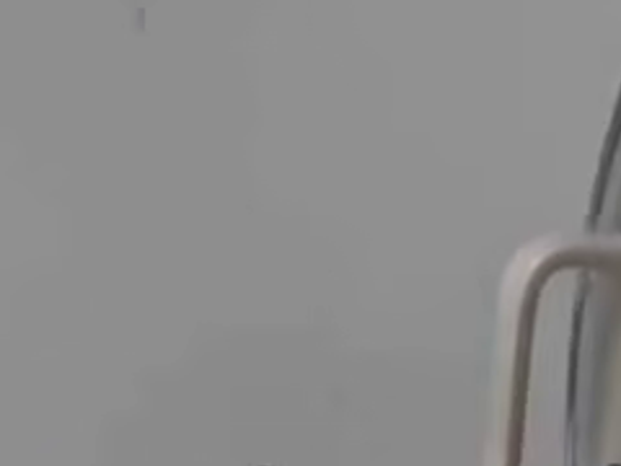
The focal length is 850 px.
what depth is the surface at 557,340 at
(A) 40 inches (B) 21 inches (C) 76 inches
Answer:
(B) 21 inches
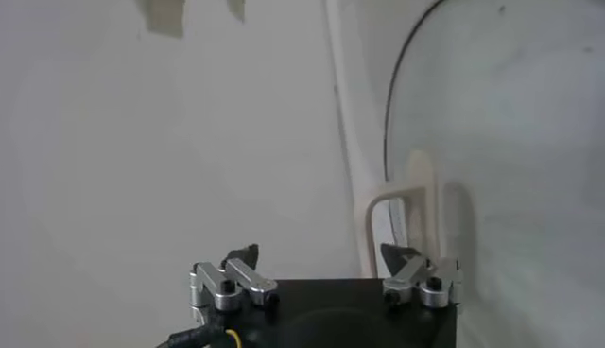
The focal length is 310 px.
what depth is the surface at 82,106 at
(A) 5 inches (B) 21 inches (C) 10 inches
Answer:
(B) 21 inches
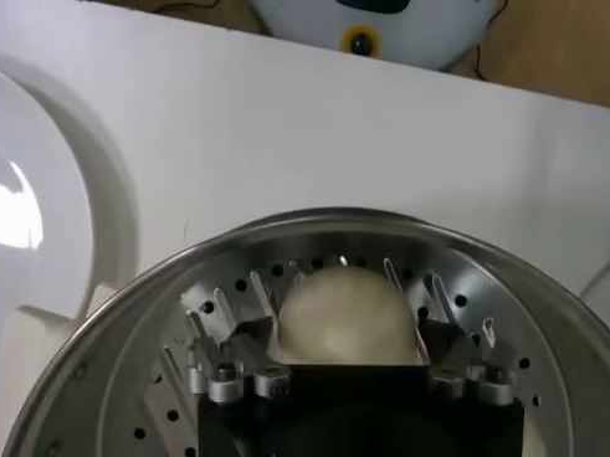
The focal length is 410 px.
what depth is the surface at 32,227 at
(A) 15 inches (B) 8 inches
Answer:
(A) 15 inches
